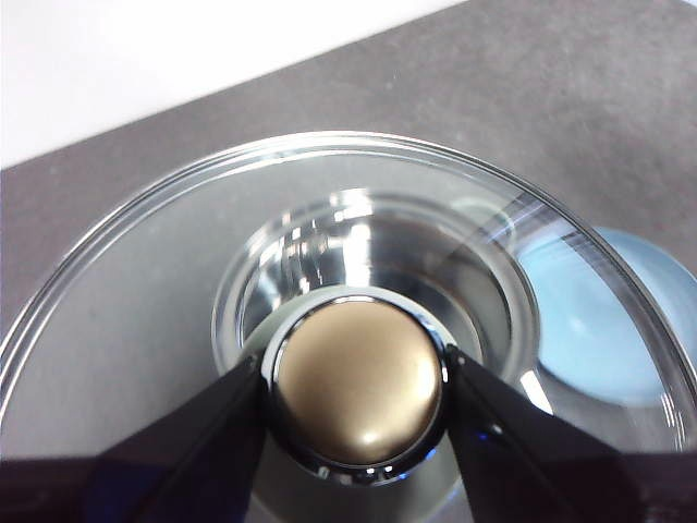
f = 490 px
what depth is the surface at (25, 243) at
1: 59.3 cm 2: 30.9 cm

1

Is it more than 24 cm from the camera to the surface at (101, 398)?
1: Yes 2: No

1

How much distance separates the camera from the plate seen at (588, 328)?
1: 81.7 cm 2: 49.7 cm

2

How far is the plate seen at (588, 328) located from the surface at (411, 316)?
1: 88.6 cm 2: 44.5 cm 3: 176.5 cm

2

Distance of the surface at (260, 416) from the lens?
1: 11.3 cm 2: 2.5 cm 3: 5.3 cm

1

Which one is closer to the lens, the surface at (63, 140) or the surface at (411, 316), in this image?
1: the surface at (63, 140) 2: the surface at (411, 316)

2

